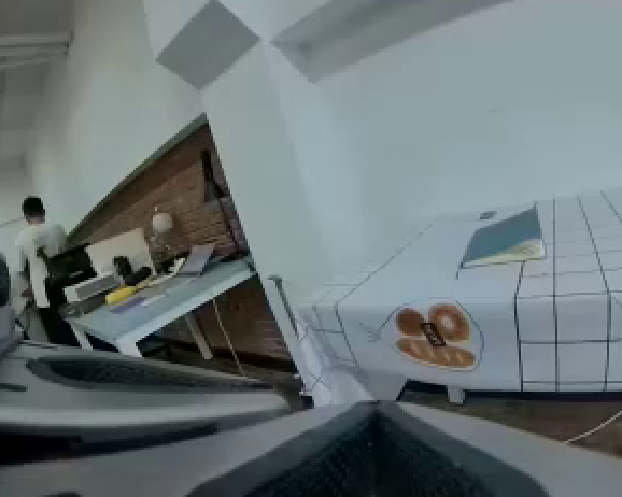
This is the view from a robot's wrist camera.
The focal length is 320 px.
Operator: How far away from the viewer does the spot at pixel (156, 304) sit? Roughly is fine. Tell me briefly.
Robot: The distance between the lens and the spot at pixel (156, 304) is 122 cm.
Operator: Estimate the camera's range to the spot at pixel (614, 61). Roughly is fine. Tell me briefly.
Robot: The distance from the camera to the spot at pixel (614, 61) is 53 cm.
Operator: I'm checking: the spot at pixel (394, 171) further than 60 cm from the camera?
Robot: Yes
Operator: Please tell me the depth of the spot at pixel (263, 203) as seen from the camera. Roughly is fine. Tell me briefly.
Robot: Seen from the camera, the spot at pixel (263, 203) lies at a depth of 120 cm.
